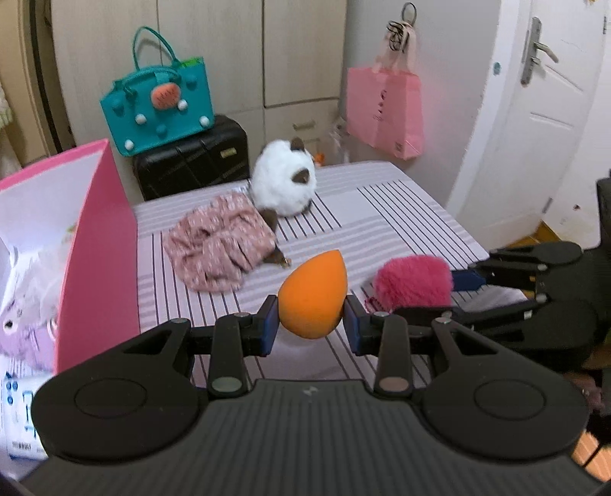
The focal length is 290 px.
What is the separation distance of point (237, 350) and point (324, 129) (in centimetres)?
124.1

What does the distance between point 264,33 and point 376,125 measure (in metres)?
0.512

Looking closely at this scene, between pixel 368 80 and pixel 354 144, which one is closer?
pixel 368 80

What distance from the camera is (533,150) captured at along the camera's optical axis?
78.1 cm

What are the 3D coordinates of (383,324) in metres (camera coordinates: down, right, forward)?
(0.034, 0.028, 0.101)

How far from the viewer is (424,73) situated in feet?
2.285

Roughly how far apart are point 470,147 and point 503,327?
0.697 m

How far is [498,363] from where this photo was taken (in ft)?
0.192

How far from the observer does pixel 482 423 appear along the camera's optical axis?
0.041 m

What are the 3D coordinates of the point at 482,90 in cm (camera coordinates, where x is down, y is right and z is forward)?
(-36.4, 43.6, 55.1)

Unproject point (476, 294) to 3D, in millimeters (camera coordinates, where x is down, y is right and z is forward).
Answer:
(59, 168, 245)

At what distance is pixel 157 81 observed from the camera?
58.2cm

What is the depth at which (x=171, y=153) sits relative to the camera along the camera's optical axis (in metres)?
0.710

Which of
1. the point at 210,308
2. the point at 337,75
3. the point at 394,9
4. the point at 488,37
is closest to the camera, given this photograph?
the point at 210,308

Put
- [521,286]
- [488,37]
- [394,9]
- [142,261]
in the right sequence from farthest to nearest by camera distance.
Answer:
1. [394,9]
2. [488,37]
3. [142,261]
4. [521,286]

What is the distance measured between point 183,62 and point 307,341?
0.866 metres

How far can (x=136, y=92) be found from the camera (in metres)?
0.567

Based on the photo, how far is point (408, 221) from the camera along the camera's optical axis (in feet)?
1.055

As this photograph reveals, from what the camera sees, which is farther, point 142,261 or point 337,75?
point 337,75

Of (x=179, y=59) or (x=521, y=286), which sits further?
(x=179, y=59)

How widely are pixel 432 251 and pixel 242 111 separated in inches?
35.85

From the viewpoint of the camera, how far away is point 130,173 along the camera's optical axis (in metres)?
0.861

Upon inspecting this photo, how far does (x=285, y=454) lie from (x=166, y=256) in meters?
0.262
